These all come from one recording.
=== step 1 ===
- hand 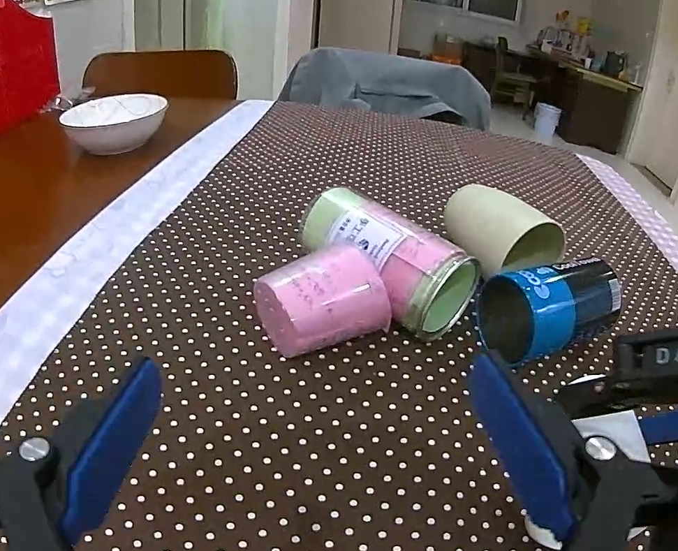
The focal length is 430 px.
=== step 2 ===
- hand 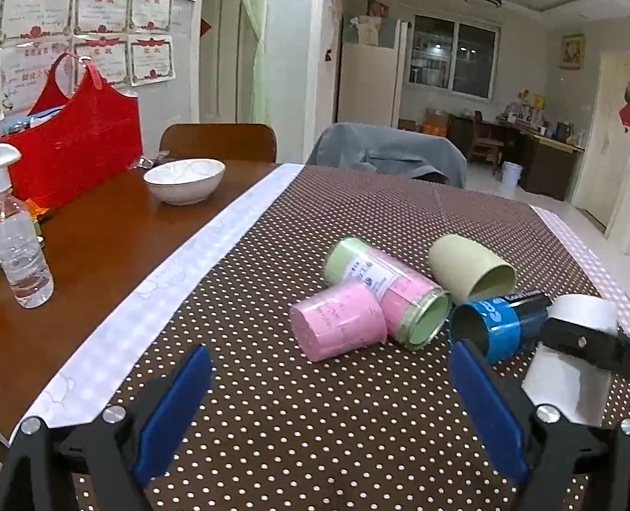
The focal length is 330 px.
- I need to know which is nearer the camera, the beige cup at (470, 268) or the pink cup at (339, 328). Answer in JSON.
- {"estimate": "pink cup"}
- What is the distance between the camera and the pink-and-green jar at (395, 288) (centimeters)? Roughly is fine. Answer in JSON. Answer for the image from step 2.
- {"estimate_cm": 30}
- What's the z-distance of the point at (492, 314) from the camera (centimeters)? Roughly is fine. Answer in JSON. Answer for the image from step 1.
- {"estimate_cm": 30}
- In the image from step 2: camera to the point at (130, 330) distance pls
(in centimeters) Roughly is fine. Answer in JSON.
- {"estimate_cm": 31}
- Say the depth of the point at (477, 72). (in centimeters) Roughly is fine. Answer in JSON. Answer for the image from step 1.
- {"estimate_cm": 410}
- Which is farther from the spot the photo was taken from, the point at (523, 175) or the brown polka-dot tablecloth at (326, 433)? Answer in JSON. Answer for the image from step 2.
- {"estimate": "point at (523, 175)"}
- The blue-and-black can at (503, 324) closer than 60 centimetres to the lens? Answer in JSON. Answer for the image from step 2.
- {"estimate": true}
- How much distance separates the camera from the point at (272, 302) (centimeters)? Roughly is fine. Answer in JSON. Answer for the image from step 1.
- {"estimate_cm": 26}
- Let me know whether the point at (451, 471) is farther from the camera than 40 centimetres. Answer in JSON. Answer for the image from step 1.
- {"estimate": false}
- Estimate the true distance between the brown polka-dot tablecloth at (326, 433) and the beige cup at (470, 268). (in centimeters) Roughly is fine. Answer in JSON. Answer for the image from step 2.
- {"estimate_cm": 23}
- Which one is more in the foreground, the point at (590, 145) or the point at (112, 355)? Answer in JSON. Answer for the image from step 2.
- {"estimate": "point at (112, 355)"}
